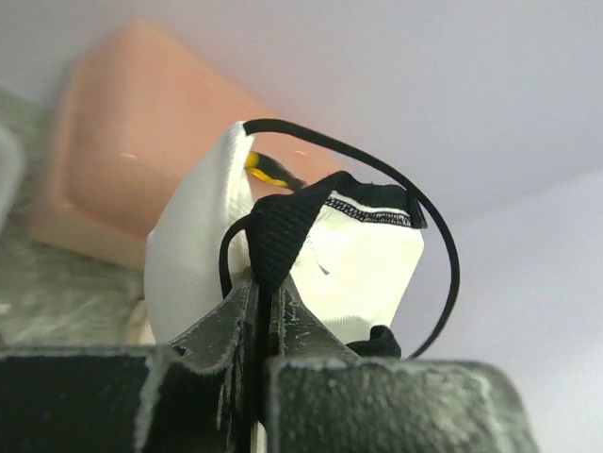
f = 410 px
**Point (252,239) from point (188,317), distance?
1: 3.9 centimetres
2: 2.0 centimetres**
1

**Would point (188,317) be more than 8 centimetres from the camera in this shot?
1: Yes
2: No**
1

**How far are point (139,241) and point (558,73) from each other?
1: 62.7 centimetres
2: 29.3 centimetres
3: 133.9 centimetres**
1

